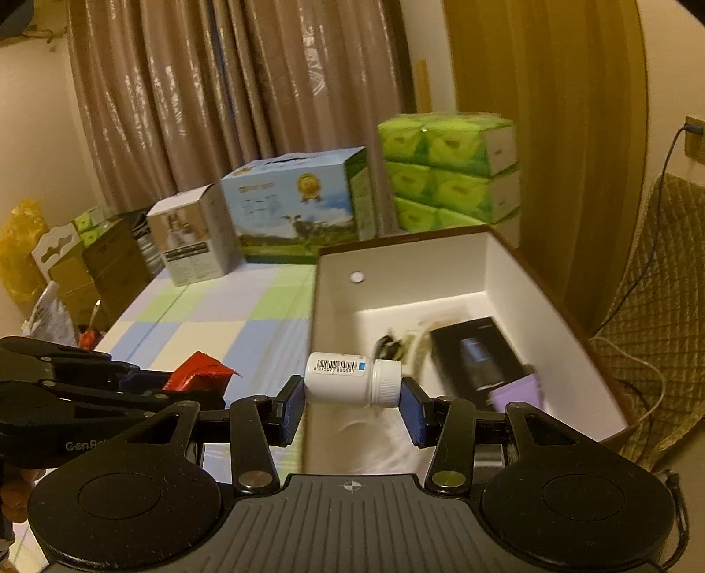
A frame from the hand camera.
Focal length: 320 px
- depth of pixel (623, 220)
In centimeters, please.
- 60.1 centimeters
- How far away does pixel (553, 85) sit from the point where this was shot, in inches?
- 18.1 inches
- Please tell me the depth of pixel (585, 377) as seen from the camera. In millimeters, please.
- 232 millimeters
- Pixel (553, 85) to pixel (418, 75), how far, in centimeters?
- 46.4 centimeters
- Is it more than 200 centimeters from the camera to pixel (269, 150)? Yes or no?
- No
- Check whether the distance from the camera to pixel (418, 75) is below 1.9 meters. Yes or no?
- Yes
